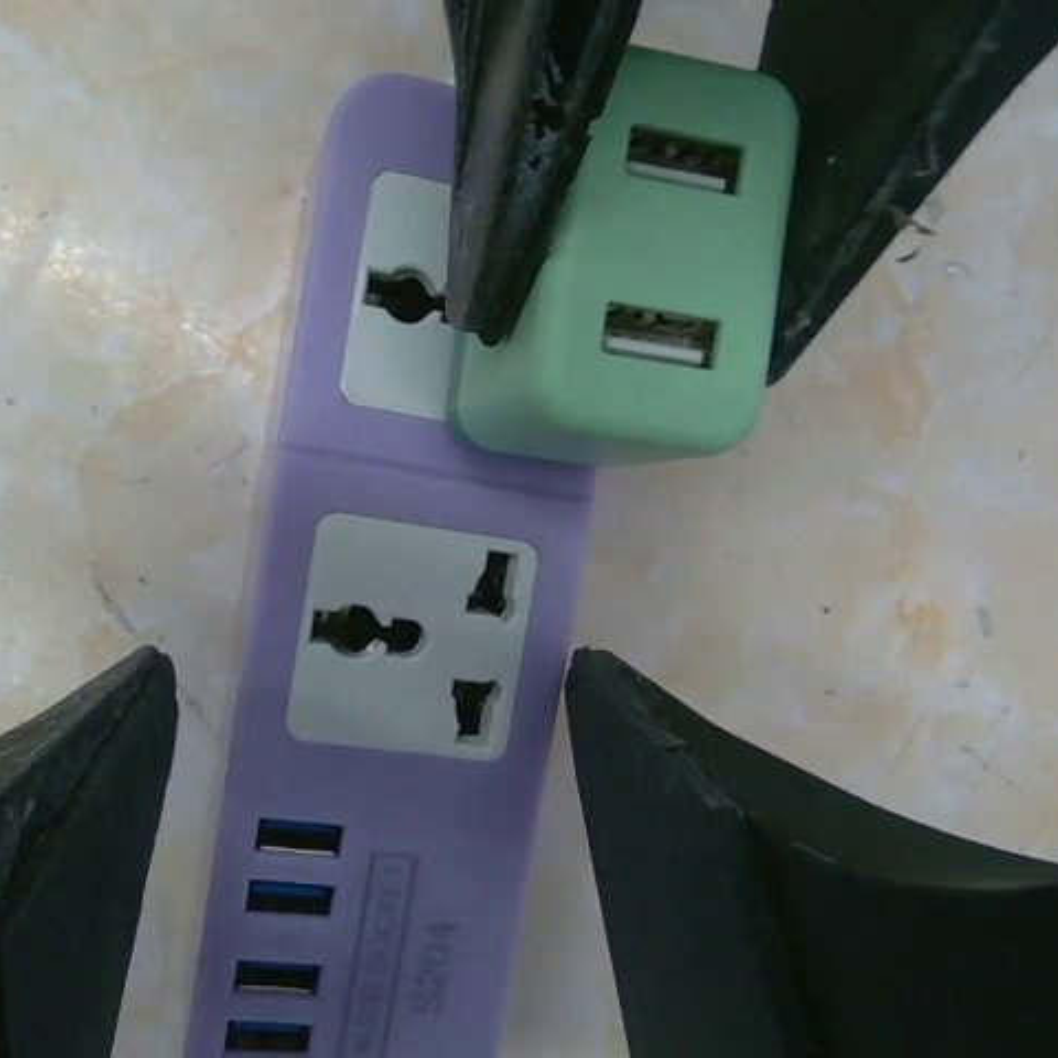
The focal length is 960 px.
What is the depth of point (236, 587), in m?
0.17
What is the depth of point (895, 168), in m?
0.09
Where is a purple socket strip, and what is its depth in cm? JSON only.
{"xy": [371, 858], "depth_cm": 14.1}
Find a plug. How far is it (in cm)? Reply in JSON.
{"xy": [618, 380], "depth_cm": 9.6}
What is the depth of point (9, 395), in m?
0.16
